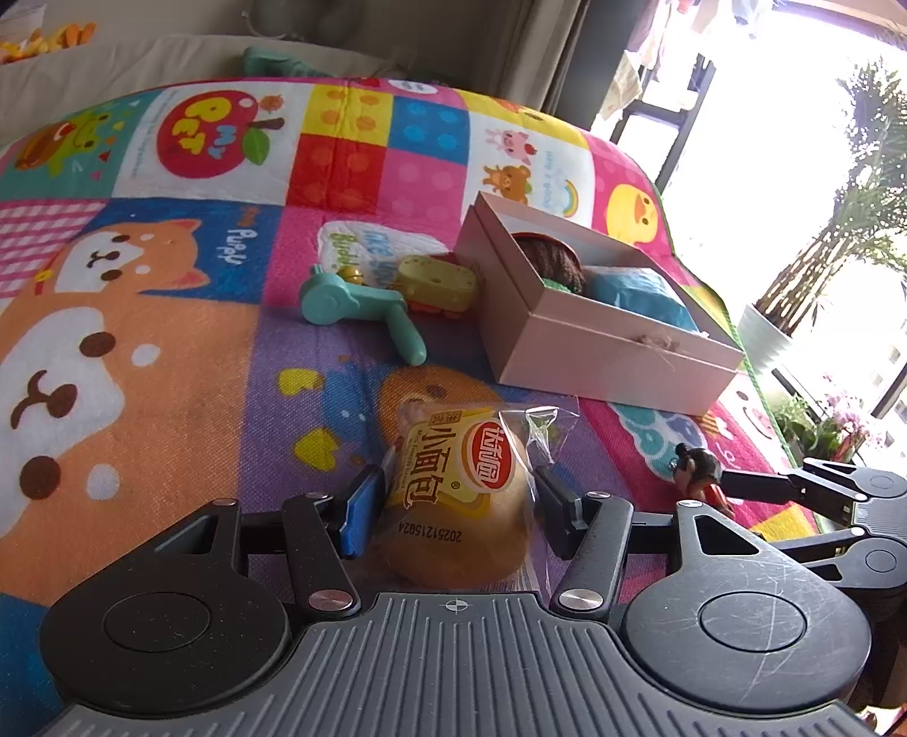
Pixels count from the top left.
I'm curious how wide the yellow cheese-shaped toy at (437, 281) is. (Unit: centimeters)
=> 5.8 centimeters or so.
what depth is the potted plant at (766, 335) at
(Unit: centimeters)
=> Around 141.7 centimeters.
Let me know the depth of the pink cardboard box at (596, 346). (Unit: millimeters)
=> Roughly 247 millimeters.
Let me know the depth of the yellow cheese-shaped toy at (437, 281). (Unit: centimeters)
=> 28.5 centimeters or so.
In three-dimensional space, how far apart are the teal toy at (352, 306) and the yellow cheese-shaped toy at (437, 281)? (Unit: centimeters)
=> Around 6.7 centimeters.
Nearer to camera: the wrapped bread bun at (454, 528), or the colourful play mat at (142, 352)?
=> The wrapped bread bun is the nearer one.
